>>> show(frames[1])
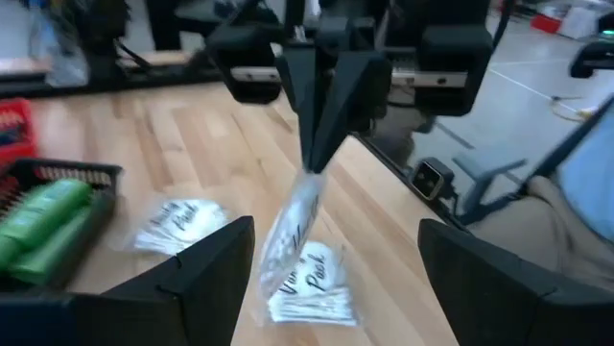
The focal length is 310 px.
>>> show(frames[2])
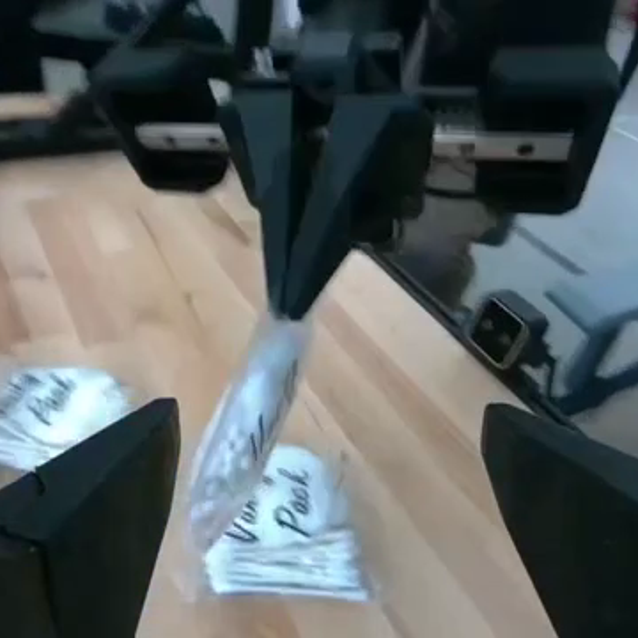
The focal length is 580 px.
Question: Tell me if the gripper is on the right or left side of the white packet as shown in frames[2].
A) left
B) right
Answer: B) right

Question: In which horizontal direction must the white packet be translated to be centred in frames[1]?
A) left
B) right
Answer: B) right

